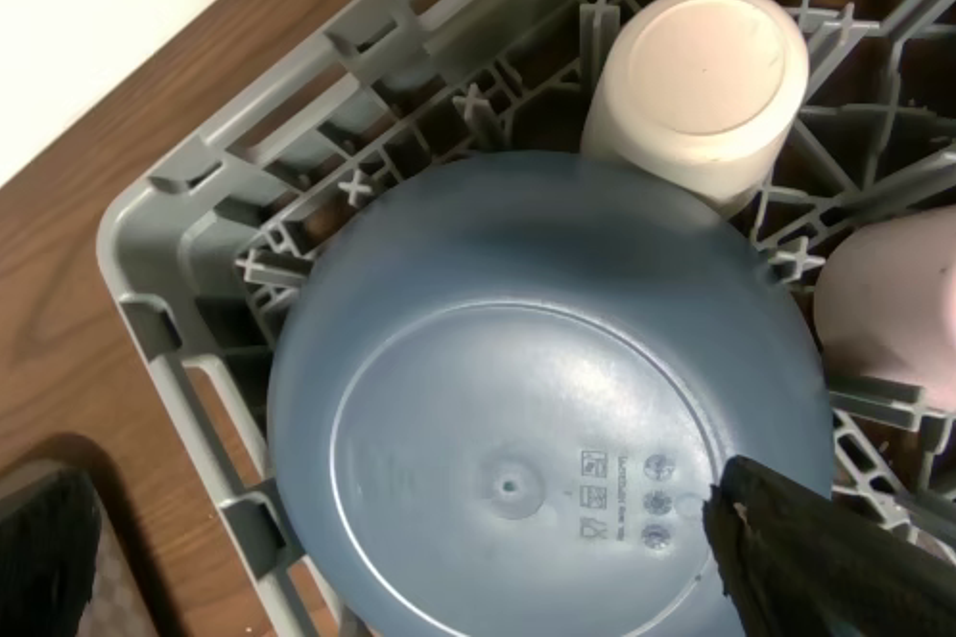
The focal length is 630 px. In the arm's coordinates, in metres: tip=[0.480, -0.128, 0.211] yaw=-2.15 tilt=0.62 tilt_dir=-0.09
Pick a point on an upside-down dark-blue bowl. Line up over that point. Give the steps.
Upside-down dark-blue bowl: at (553, 428)
Spot straight below the gripper: (495, 440)
Error right in the picture ~ 0.017 m
Error up in the picture ~ 0.005 m
Picture right, in the arm's axes = (cos(yaw), sin(yaw)) = (cos(-2.15), sin(-2.15)) = (-0.547, -0.837)
Picture up, in the arm's axes = (-sin(yaw), cos(yaw)) = (0.837, -0.547)
Move = error right * picture right + error up * picture up = 0.017 * (-0.547, -0.837) + 0.005 * (0.837, -0.547) = (-0.005, -0.017) m
Goal = tip + move = (0.480, -0.128) + (-0.005, -0.017) = (0.475, -0.145) m
Length of the move = sqrt((-0.005)**2 + (-0.017)**2) = 0.018 m
Lined up to begin with (within 0.02 m)? 0.018 < 0.02, so yes
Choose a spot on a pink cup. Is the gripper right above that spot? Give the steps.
Pink cup: at (937, 311)
Spot straight below the gripper: (495, 440)
Error right in the picture ~ 0.118 m
Error up in the picture ~ 0.038 m
Picture right, in the arm's axes = (cos(yaw), sin(yaw)) = (cos(-2.15), sin(-2.15)) = (-0.547, -0.837)
Picture up, in the arm's axes = (-sin(yaw), cos(yaw)) = (0.837, -0.547)
Move = error right * picture right + error up * picture up = 0.118 * (-0.547, -0.837) + 0.038 * (0.837, -0.547) = (-0.033, -0.120) m
Goal = tip + move = (0.480, -0.128) + (-0.033, -0.120) = (0.447, -0.248) m
Length of the move = sqrt((-0.033)**2 + (-0.120)**2) = 0.124 m
Lined up (within 0.02 m)? 0.124 >= 0.02, so no
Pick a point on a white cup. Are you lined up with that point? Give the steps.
White cup: at (697, 81)
Spot straight below the gripper: (495, 440)
Error right in the picture ~ 0.060 m
Error up in the picture ~ 0.106 m
Picture right, in the arm's axes = (cos(yaw), sin(yaw)) = (cos(-2.15), sin(-2.15)) = (-0.547, -0.837)
Picture up, in the arm's axes = (-sin(yaw), cos(yaw)) = (0.837, -0.547)
Move = error right * picture right + error up * picture up = 0.060 * (-0.547, -0.837) + 0.106 * (0.837, -0.547) = (0.056, -0.108) m
Goal = tip + move = (0.480, -0.128) + (0.056, -0.108) = (0.536, -0.236) m
Length of the move = sqrt(0.056**2 + (-0.108)**2) = 0.122 m
Lined up (within 0.02 m)? 0.122 >= 0.02, so no
